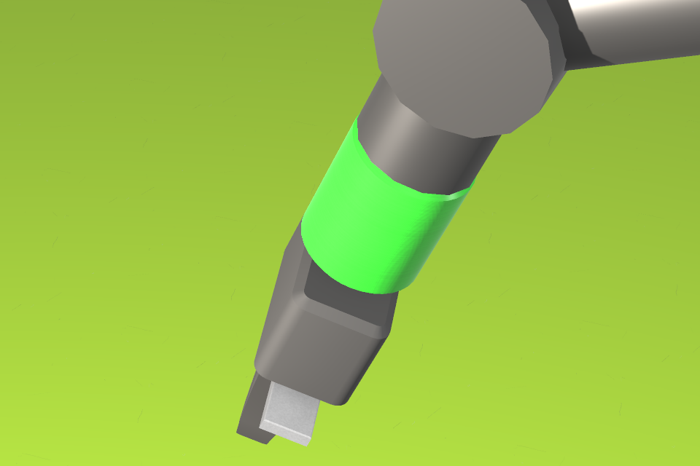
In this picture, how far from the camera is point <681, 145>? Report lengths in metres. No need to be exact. About 2.6 metres.
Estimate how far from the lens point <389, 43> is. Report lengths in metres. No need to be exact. Maybe 0.7 metres.
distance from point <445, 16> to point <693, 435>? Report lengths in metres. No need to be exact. Around 1.5 metres.
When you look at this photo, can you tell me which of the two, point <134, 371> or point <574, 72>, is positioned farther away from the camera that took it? Point <574, 72> is more distant.
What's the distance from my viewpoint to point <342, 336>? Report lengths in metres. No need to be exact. Somewhere near 0.8 metres.
